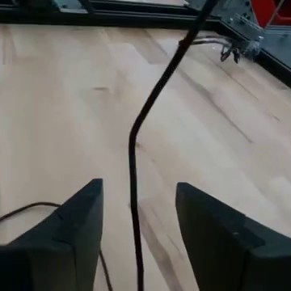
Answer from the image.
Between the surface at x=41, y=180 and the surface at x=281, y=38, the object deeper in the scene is the surface at x=281, y=38.
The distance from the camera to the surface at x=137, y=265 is 17.7 cm.
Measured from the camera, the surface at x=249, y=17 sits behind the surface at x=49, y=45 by 257.6 cm.
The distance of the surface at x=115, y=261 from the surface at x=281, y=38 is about 382.5 cm.
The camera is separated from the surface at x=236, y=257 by 6.6 cm.
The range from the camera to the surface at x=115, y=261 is 17.4 cm.
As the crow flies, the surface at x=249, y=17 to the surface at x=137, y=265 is 329.5 cm.
